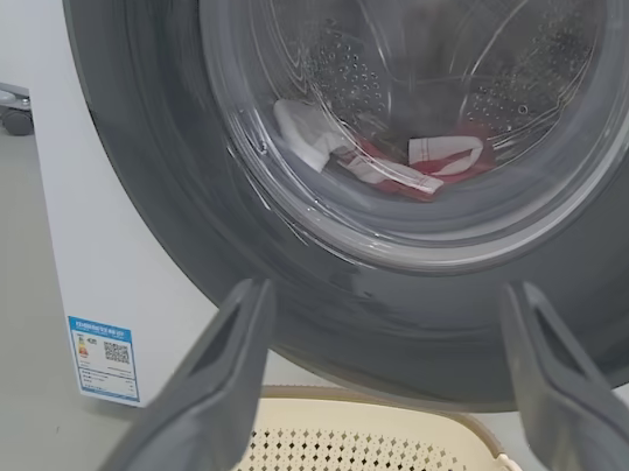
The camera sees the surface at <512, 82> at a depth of 420 mm.
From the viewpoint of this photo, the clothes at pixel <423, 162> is 491 mm away.
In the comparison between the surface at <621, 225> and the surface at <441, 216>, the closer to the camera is the surface at <621, 225>.
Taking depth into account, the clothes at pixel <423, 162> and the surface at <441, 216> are 62 mm apart.
